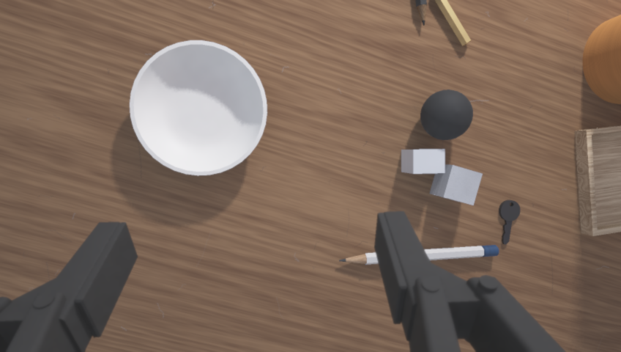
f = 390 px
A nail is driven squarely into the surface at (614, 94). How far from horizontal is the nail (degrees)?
2°

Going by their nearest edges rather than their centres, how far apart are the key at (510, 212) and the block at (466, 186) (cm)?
4 centimetres

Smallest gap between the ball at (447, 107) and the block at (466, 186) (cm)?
2 centimetres

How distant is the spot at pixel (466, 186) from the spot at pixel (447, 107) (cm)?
7 centimetres

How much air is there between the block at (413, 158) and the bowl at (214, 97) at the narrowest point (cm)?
12 centimetres

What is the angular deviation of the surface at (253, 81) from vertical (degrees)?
32°

